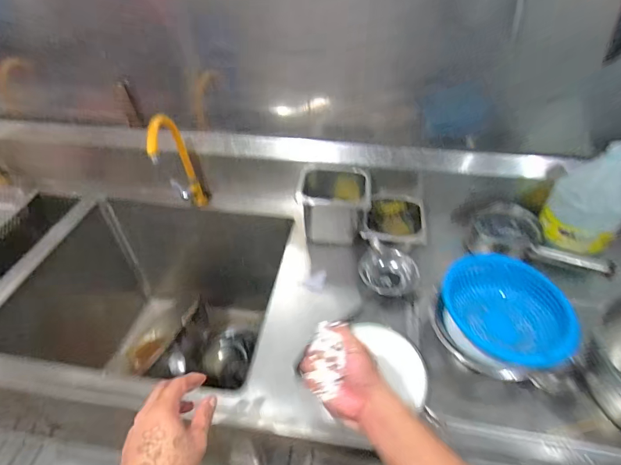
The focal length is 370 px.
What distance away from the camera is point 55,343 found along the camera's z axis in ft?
3.62

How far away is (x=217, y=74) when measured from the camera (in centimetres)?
100.5

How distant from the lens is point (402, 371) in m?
0.68

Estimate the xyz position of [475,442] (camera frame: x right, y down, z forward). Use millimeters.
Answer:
(288, 364, 649)

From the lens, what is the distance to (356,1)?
3.068ft

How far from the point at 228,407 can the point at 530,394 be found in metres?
0.54

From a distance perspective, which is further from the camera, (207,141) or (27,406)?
(27,406)

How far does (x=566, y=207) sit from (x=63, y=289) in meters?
1.34

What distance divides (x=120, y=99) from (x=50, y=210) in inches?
17.84

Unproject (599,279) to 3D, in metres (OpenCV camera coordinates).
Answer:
(0.592, 0.096, 0.766)

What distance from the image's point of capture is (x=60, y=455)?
132.5 centimetres

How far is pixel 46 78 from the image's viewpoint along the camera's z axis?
1.08 metres

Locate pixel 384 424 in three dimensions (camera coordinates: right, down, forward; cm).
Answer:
(9.0, 23.2, 45.3)

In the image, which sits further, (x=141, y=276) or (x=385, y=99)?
(x=141, y=276)

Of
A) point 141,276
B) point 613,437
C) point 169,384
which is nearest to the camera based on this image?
point 169,384

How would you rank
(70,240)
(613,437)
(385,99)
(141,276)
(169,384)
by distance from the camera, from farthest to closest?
(141,276), (70,240), (385,99), (613,437), (169,384)

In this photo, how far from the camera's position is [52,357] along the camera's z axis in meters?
1.09

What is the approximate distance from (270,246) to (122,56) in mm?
678

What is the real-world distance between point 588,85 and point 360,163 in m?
0.58

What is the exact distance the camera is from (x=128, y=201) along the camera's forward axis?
3.956 feet

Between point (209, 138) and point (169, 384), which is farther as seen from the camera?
point (209, 138)

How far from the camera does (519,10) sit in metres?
0.70

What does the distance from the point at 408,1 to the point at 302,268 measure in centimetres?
66.5
